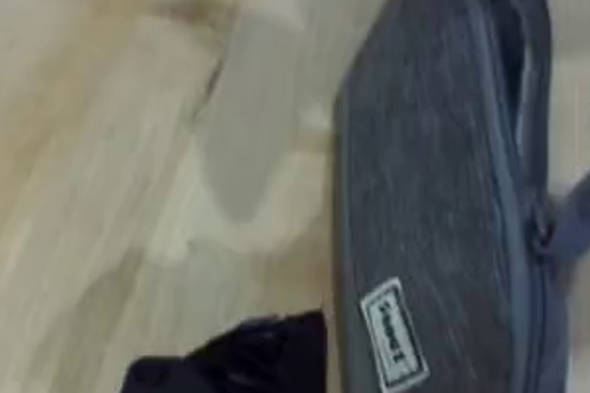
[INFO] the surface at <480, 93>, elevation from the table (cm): 9
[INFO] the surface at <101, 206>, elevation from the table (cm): 0
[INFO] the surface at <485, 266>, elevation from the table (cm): 9
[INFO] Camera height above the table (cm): 26
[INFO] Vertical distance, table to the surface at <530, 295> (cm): 9
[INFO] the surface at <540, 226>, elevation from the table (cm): 10
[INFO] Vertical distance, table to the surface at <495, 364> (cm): 7
